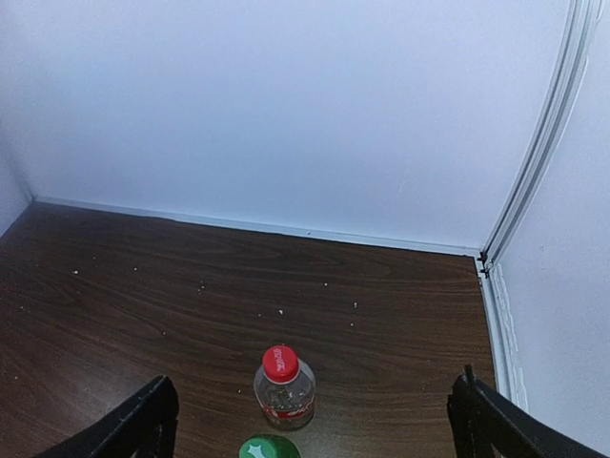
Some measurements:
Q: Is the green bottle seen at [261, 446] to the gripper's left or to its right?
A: left
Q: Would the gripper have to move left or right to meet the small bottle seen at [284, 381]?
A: left
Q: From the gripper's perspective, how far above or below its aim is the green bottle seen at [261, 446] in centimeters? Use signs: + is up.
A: -13.8
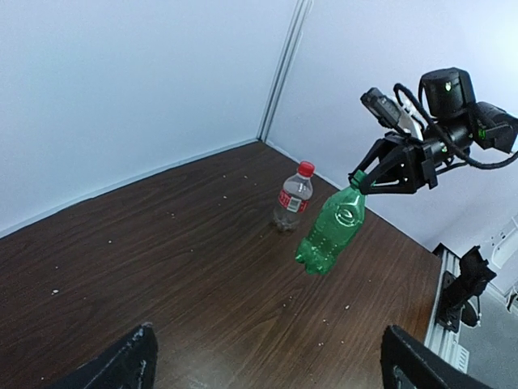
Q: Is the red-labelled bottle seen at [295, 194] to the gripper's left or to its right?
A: right
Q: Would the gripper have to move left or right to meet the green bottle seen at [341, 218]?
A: right
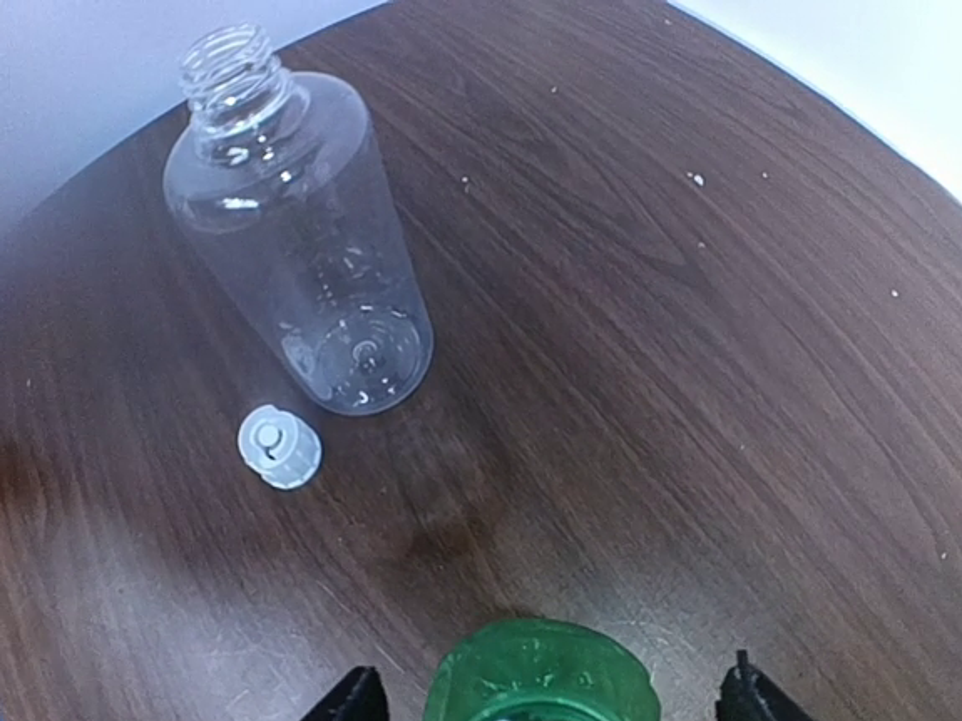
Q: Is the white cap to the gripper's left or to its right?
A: left
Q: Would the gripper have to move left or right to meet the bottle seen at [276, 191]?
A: left
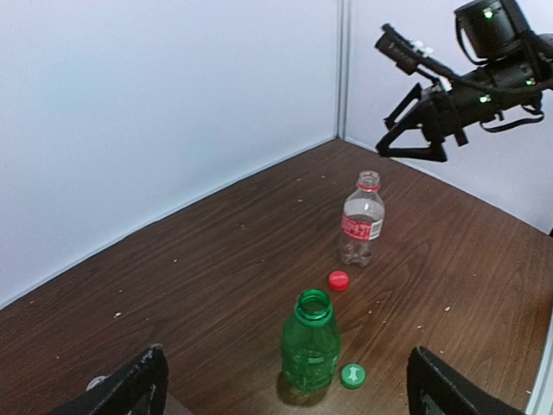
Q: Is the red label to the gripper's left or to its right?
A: right
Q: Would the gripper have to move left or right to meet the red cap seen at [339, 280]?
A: right
